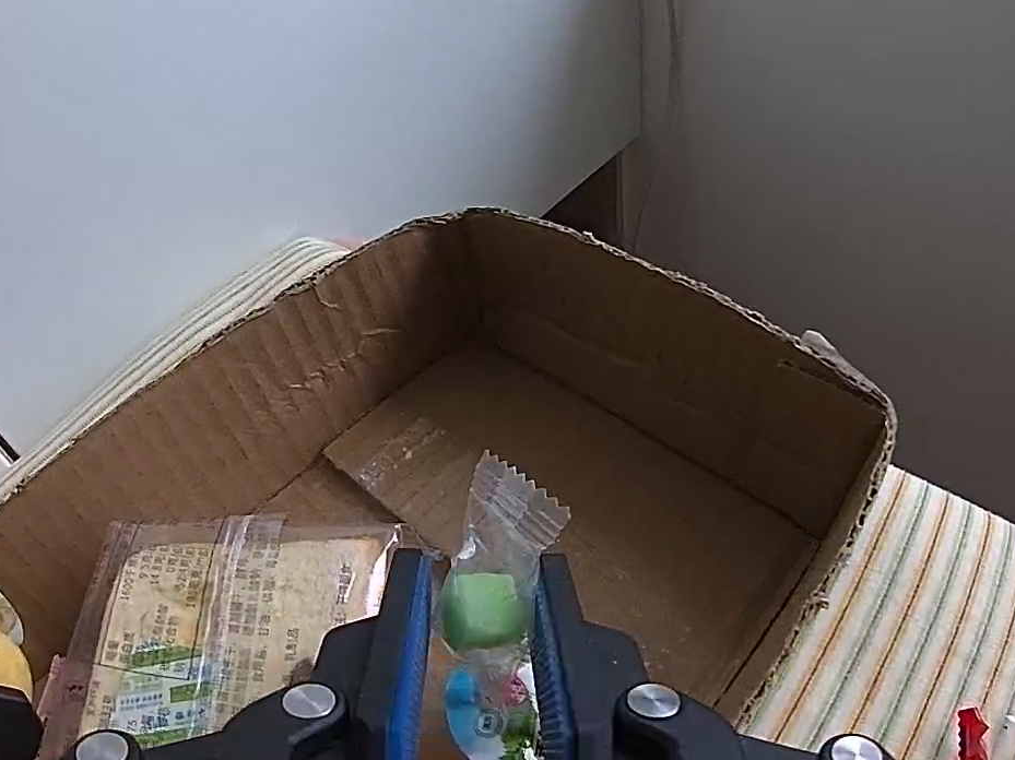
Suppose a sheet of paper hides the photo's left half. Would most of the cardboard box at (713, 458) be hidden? No.
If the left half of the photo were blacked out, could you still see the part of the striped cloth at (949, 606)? Yes.
